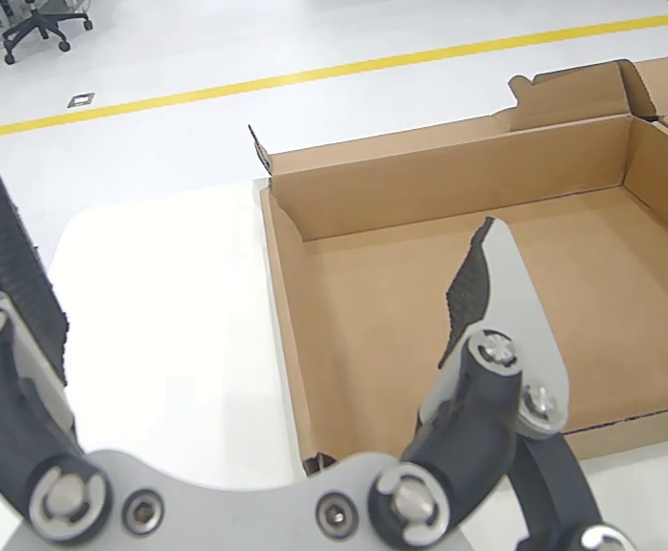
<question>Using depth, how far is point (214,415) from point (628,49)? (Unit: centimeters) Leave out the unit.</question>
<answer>244.6</answer>
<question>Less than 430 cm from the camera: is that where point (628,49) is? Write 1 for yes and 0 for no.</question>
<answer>1</answer>
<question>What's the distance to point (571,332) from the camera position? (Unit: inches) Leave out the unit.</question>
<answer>13.8</answer>
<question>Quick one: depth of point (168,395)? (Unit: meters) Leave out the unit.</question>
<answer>0.334</answer>
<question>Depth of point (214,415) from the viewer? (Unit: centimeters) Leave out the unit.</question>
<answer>32.7</answer>
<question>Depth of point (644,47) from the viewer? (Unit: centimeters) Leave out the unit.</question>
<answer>205.3</answer>
